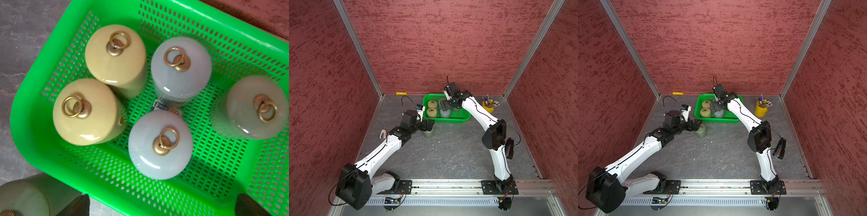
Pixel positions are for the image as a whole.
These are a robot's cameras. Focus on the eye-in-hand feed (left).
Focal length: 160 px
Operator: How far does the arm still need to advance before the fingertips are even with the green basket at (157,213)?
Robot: 2.0 inches
